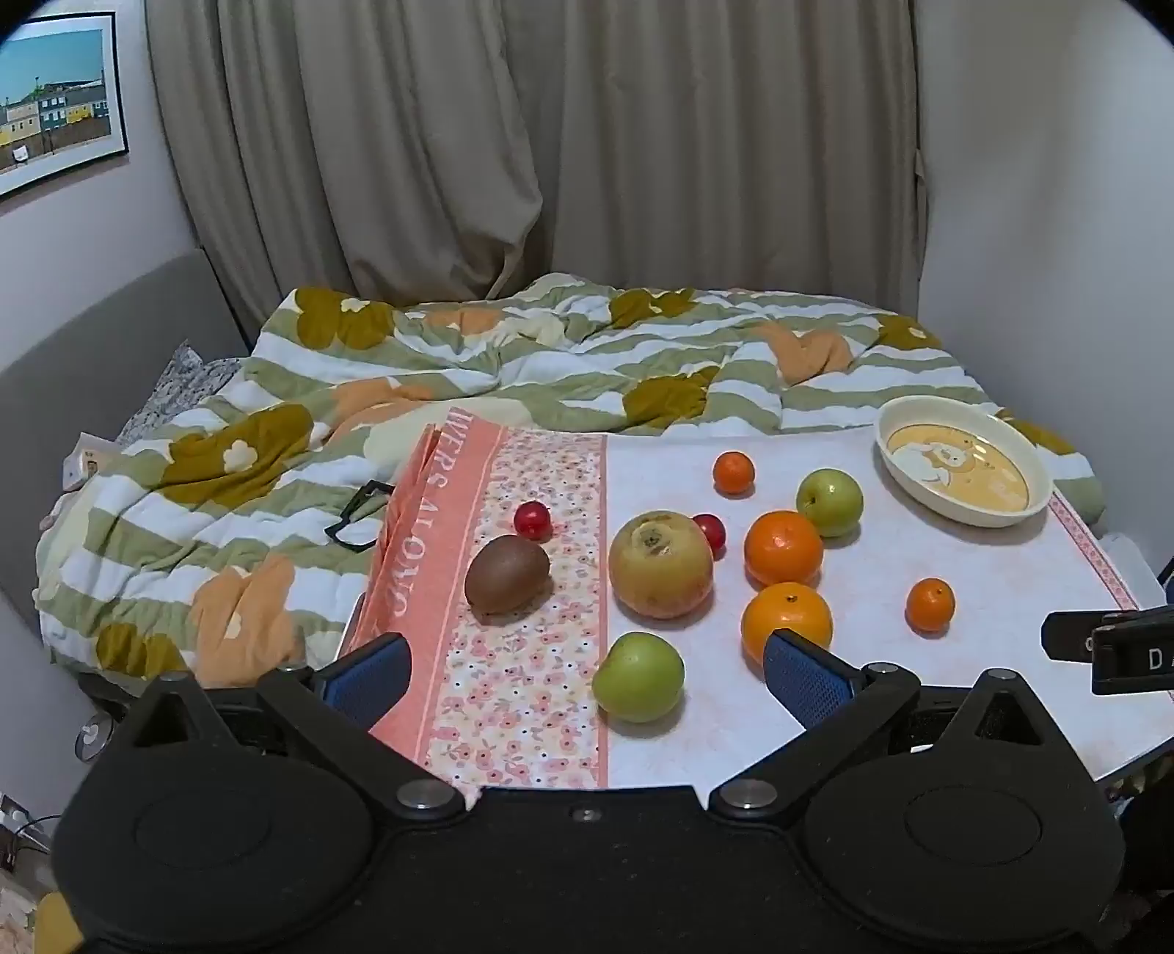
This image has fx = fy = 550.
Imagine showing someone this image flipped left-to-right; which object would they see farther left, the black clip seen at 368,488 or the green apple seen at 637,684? the green apple
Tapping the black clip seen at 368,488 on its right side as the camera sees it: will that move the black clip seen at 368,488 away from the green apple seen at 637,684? yes
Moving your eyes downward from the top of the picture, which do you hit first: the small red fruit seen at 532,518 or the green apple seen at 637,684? the small red fruit
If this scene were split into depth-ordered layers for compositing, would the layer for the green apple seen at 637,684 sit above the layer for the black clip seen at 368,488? yes
